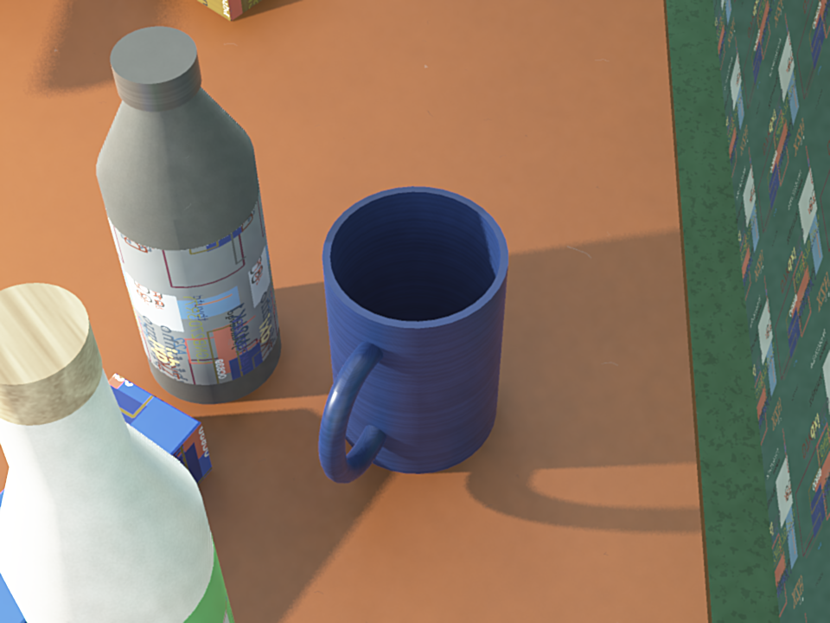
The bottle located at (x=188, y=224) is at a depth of 0.484 meters.
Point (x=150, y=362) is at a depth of 0.575 meters.
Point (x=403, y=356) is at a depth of 0.488 meters.
